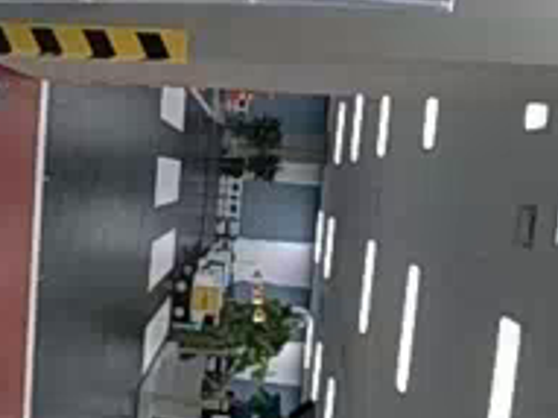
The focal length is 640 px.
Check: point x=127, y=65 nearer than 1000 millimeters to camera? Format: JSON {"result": false}
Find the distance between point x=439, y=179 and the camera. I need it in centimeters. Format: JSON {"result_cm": 618.5}
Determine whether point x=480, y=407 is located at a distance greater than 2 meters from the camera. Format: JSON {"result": true}
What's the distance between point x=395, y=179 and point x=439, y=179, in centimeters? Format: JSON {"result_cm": 186.3}
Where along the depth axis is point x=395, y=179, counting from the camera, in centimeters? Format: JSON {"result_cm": 804.5}
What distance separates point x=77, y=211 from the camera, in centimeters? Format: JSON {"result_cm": 378.8}
